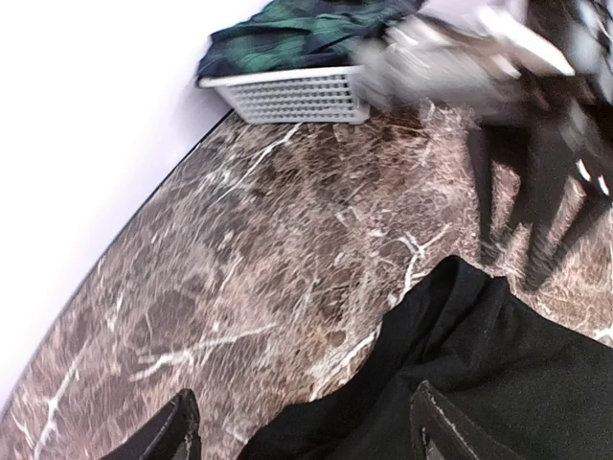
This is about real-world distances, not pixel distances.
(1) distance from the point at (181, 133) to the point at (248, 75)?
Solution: about 17.7 centimeters
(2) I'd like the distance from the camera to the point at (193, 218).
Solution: about 40.2 centimeters
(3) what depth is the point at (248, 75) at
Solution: about 38.3 centimeters
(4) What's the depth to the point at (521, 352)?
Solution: about 20.0 centimeters
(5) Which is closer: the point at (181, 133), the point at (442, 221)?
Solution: the point at (442, 221)
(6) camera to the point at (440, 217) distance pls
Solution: about 31.7 centimeters
